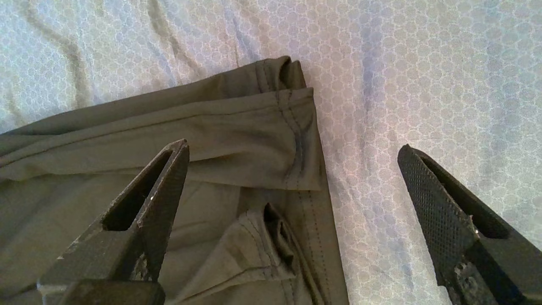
**Question:** The stitched hem located at (300, 140): less than 10 inches from camera?
a: Yes
b: No
**Answer:** a

**Question:** Is the surface at (476, 23) nearer the camera than the surface at (184, 212) is?
a: Yes
b: No
**Answer:** a

**Question:** Distance of the surface at (184, 212) relative to the stitched hem located at (300, 140)?
a: 3.8 inches
b: 2.7 inches
**Answer:** a

**Question:** Find the depth of the surface at (316, 254).
a: 6.7 inches
b: 4.2 inches
**Answer:** a

**Question:** Camera-to-surface at (482, 221) range?
a: 5.9 inches
b: 2.9 inches
c: 24.9 inches
d: 12.1 inches
**Answer:** b

